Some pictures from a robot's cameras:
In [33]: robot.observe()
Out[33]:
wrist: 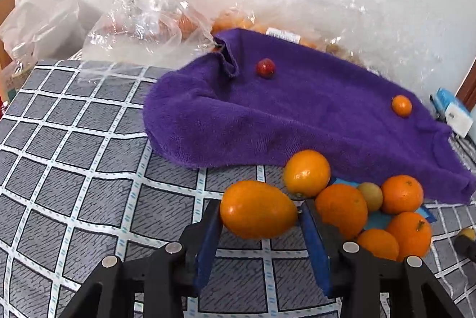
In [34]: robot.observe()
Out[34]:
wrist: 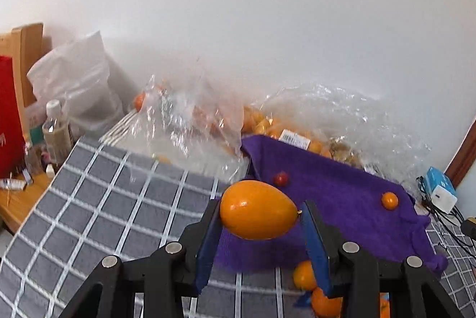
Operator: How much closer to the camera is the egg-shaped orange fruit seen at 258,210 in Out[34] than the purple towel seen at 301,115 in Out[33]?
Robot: 12.1 centimeters
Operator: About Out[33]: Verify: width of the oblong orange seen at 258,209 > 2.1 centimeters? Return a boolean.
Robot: true
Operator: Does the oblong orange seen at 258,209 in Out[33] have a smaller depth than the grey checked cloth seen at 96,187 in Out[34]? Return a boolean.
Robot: true
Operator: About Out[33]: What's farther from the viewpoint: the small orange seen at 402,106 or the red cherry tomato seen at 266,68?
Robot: the small orange
